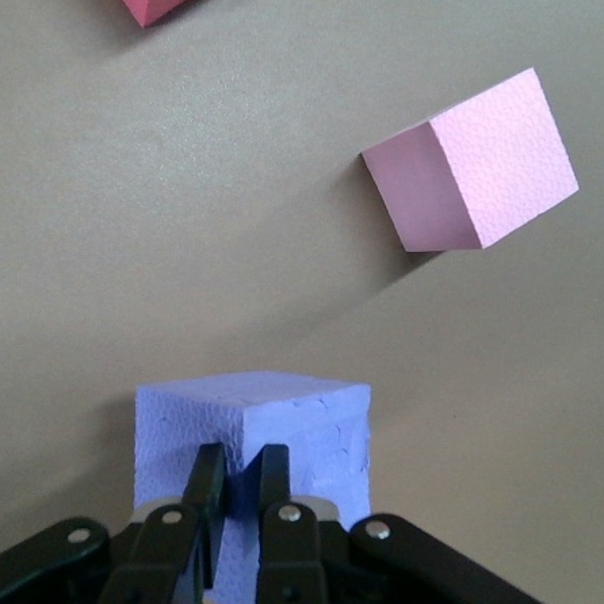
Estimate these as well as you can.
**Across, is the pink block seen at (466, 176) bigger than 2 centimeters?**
yes

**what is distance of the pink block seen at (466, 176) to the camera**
about 21.6 centimeters

